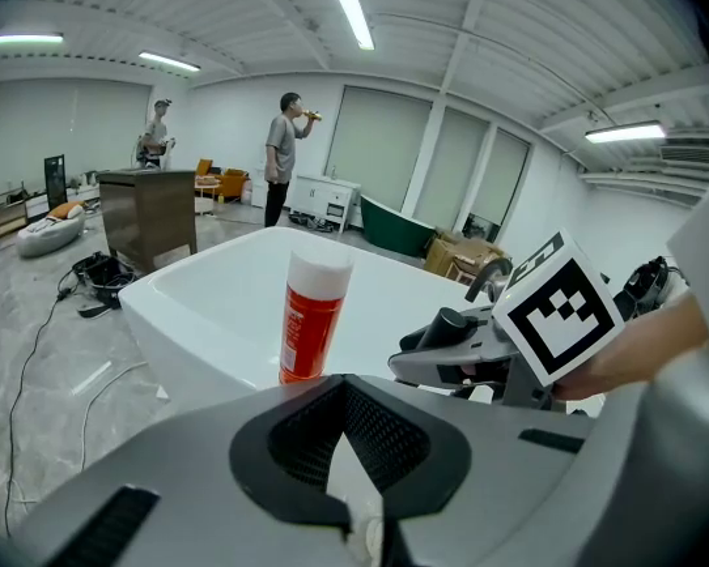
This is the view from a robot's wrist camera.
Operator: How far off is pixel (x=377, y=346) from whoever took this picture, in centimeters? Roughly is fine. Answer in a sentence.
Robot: Measured from the camera, pixel (x=377, y=346) is 95 cm away.
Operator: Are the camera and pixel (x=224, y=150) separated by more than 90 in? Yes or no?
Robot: yes
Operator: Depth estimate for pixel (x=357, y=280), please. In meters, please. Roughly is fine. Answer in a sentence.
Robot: From the viewpoint of this photo, pixel (x=357, y=280) is 0.90 m away.
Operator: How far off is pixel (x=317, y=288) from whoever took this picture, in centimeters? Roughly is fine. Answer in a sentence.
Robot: The depth of pixel (x=317, y=288) is 15 cm.
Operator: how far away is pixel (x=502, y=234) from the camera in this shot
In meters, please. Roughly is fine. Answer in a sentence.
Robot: From the lens, pixel (x=502, y=234) is about 3.02 m away.
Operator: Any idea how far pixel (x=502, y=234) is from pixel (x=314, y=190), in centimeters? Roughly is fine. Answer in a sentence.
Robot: In the real scene, pixel (x=502, y=234) and pixel (x=314, y=190) are separated by 331 cm, point to point.
